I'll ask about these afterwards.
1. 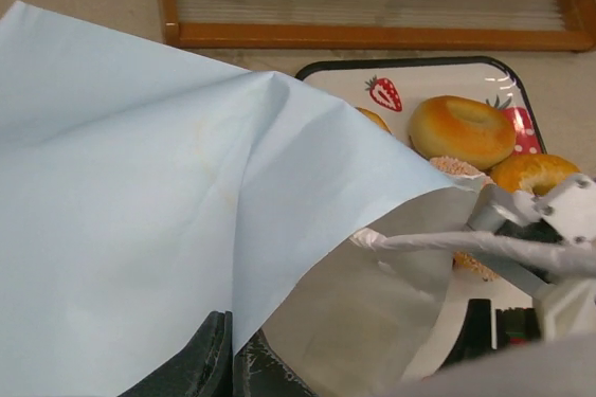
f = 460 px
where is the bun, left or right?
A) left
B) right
B
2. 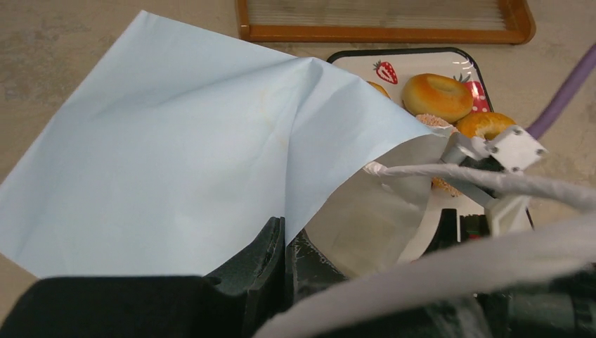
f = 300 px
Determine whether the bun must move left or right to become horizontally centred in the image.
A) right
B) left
B
